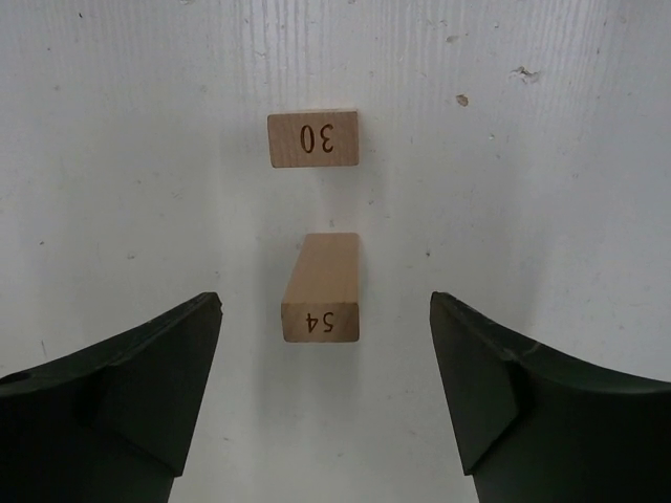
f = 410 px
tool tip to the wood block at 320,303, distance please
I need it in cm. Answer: approximately 2.2 cm
